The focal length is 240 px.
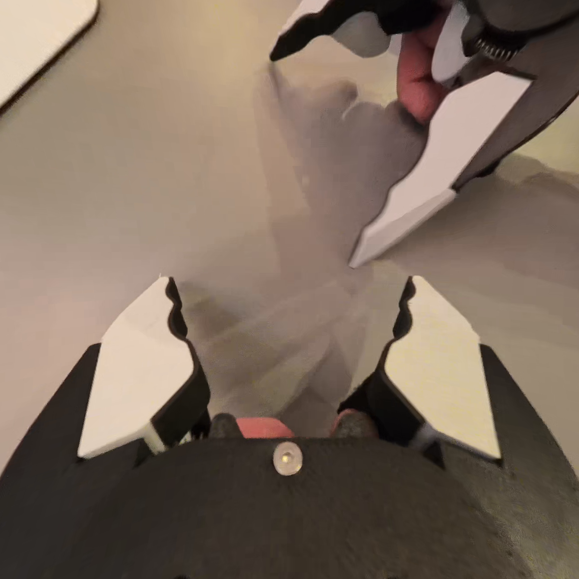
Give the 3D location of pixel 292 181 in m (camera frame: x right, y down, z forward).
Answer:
(0.002, -0.073, 0.163)

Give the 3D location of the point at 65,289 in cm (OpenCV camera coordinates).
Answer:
(-12.3, 0.0, 13.3)

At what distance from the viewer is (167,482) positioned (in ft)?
0.15

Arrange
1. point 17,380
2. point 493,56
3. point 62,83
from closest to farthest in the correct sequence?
point 493,56 → point 17,380 → point 62,83

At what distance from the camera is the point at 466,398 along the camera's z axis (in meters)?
0.06

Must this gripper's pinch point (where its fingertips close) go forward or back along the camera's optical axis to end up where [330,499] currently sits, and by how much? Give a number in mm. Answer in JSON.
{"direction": "back", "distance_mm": 99}

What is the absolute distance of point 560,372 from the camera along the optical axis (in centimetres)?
16.8

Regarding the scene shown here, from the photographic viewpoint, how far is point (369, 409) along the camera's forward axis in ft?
0.47

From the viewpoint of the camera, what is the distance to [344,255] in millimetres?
160

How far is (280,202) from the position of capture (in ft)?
0.52

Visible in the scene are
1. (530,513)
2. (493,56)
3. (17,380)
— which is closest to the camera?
(530,513)

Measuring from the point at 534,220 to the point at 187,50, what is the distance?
0.923 ft

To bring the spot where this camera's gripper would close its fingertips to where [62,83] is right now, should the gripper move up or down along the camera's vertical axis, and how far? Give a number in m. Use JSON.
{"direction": "up", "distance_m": 0.117}

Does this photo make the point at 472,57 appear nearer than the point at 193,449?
No

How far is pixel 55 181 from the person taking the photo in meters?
0.14

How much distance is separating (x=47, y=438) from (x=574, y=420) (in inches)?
10.84

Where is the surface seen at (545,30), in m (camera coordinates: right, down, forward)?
(0.089, -0.090, 0.084)

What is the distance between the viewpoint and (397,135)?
181 mm

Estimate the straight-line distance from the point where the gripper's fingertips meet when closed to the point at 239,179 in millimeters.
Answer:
71

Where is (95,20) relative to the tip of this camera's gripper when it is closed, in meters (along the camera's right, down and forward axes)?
(-0.128, -0.167, 0.018)

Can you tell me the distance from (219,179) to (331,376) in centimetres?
14.2

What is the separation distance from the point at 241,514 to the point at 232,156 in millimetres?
175

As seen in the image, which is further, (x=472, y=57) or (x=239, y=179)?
(x=239, y=179)

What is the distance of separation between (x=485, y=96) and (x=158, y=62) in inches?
7.60

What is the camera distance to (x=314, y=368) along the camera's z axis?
14.5cm

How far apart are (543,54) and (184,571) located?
0.17 metres

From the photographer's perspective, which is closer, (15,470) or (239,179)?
(15,470)
